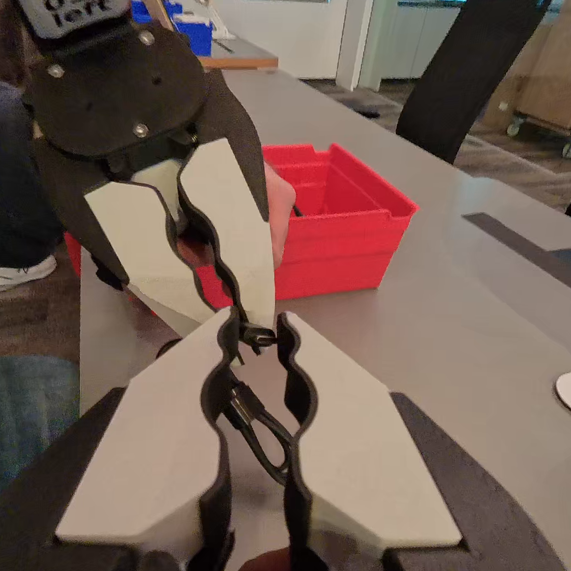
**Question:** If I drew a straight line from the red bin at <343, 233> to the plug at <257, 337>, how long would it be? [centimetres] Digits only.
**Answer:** 27.5

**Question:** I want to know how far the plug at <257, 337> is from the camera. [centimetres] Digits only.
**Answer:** 15.6

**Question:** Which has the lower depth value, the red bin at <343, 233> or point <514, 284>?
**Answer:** red bin at <343, 233>

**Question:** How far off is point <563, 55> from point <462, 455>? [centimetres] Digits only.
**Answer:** 428.0

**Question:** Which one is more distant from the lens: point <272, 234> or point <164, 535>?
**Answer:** point <272, 234>

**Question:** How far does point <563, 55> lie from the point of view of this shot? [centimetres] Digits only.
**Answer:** 345.7

